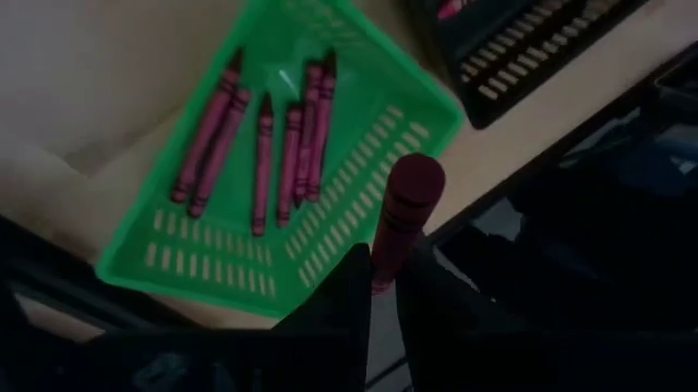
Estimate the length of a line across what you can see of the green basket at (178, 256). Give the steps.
Physical size ≈ 15.3 cm
Edges: (210, 303), (375, 29)
Size in the image = √((375 - 210)² + (303 - 29)²) = 320 px
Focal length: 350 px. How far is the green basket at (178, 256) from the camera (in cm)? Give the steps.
Distance = focal length · physical size / size in the image = 350 · 15.3 / 320 = 16.7 cm
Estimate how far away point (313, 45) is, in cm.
18.6
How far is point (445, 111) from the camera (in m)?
0.177
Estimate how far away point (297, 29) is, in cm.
17.8
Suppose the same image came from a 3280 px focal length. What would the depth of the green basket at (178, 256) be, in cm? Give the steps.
Distance = focal length · physical size / size in the image = 3280 · 15.3 / 320 = 156.8 cm
